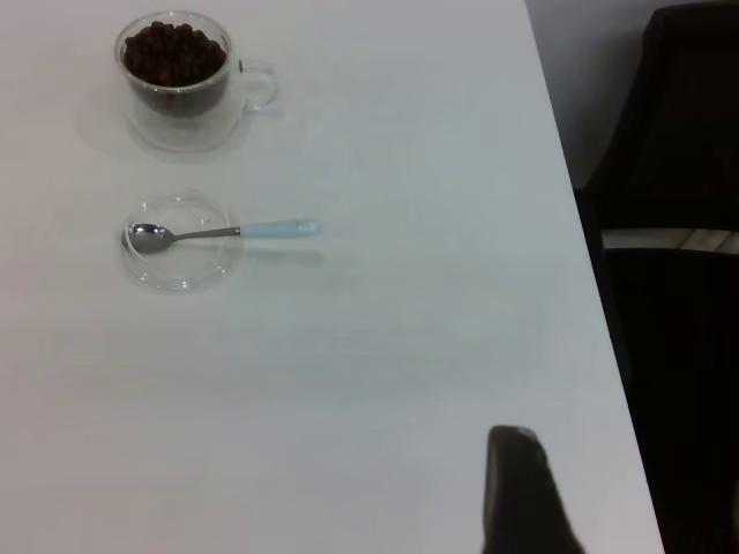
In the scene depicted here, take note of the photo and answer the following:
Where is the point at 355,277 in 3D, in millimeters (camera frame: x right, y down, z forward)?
(-6, -4, 538)

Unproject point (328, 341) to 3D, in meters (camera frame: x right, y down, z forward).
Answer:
(-0.025, 0.042, 0.509)

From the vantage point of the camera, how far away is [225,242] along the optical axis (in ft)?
1.781

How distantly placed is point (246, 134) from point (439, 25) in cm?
23.2

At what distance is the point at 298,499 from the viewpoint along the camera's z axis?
1.478 feet

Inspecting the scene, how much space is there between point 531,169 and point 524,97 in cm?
8.4

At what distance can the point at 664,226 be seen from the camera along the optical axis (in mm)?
955

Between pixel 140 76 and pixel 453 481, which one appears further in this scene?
pixel 140 76

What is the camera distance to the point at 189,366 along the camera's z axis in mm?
488

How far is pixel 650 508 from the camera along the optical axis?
1.540 ft

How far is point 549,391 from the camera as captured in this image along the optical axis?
505mm

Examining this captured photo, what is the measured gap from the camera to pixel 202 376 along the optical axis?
0.485 m

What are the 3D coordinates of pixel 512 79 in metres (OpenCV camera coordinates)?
(0.139, -0.192, 0.662)

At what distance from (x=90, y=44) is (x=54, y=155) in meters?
0.128

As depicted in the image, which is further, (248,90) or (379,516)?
(248,90)

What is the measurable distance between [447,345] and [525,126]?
23.6 centimetres

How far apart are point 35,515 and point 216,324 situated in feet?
0.537

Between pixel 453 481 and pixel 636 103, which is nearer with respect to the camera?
pixel 453 481

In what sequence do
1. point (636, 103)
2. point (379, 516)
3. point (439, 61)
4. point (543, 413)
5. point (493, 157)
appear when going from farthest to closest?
point (636, 103)
point (439, 61)
point (493, 157)
point (543, 413)
point (379, 516)

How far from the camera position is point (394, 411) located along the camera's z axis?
487 mm

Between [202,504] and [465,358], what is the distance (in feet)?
0.678

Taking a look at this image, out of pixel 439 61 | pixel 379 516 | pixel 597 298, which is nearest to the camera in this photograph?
pixel 379 516

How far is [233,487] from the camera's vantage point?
17.72 inches
